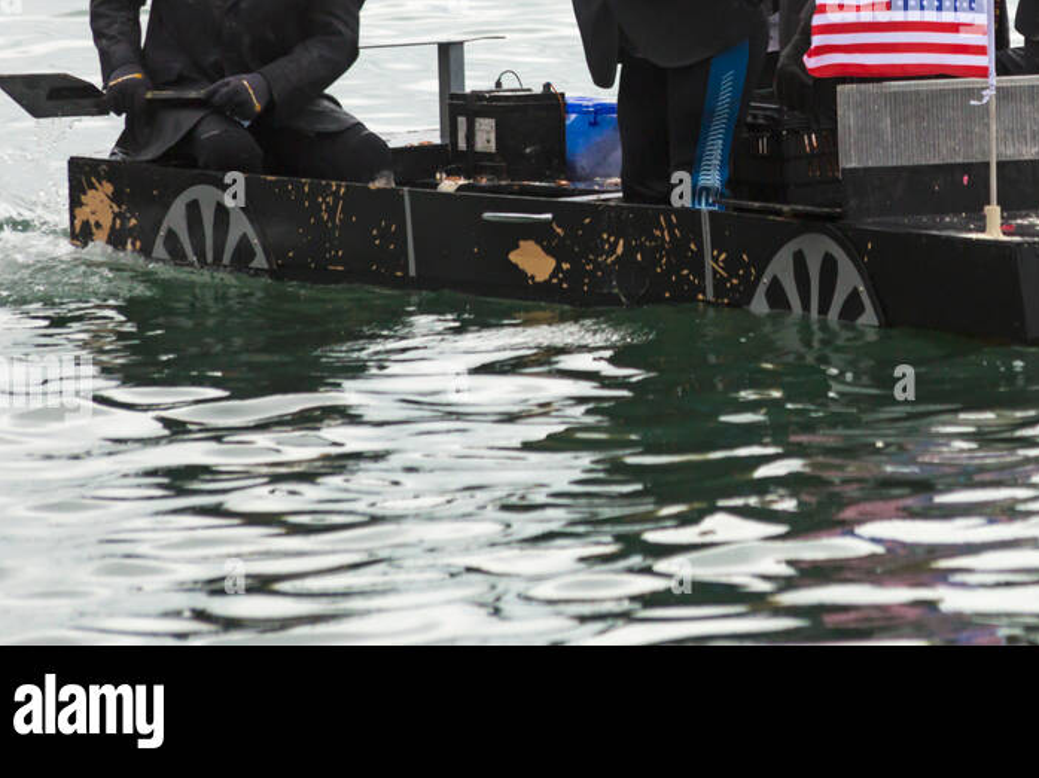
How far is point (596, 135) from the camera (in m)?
11.789
